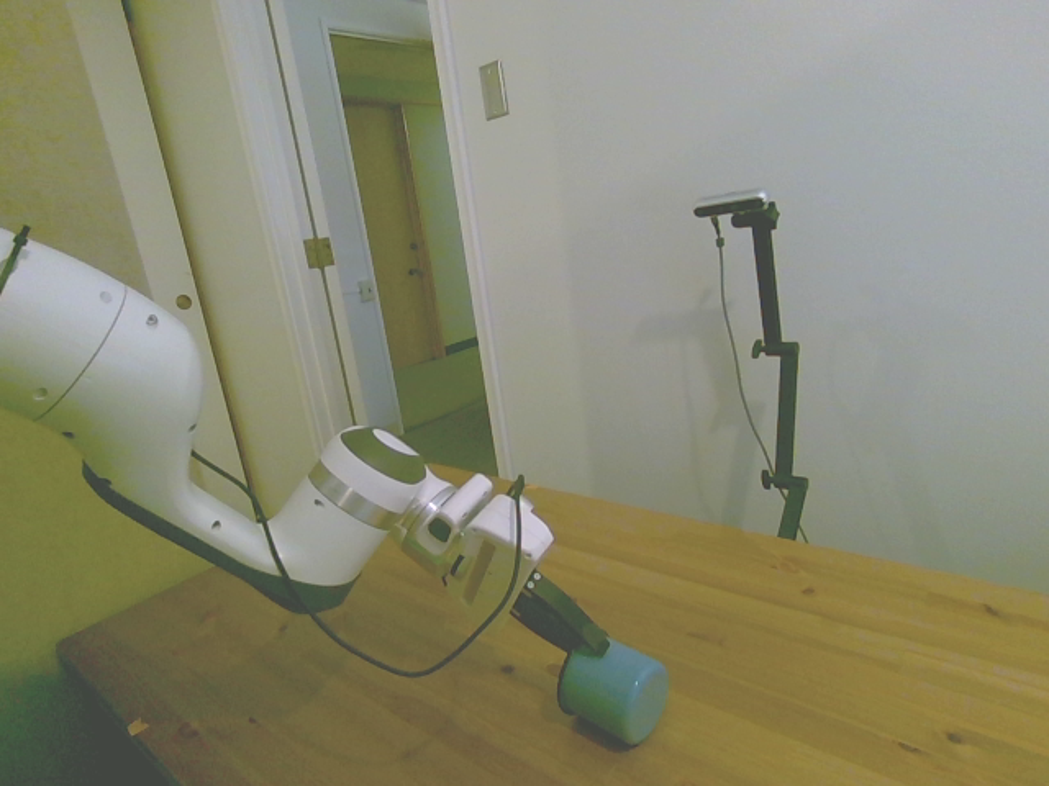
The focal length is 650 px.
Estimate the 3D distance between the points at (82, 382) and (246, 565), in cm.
21.1
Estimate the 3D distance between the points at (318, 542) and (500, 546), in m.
0.163
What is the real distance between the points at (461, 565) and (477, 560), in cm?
1.7
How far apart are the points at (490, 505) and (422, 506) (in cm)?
8.4
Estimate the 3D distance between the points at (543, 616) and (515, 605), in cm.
3.1
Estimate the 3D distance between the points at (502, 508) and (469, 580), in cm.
12.3
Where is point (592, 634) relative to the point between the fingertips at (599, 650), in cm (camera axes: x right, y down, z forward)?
-0.8, -2.2, -1.4
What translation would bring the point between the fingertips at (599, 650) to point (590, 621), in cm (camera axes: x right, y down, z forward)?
-0.9, -3.2, -0.8
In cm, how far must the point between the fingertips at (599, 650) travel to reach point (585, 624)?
3.5
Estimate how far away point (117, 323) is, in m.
0.422
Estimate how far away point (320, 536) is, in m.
0.569
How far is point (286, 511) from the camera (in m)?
0.591
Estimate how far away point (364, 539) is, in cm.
58.4
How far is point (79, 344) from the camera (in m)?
0.402
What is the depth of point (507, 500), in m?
0.616
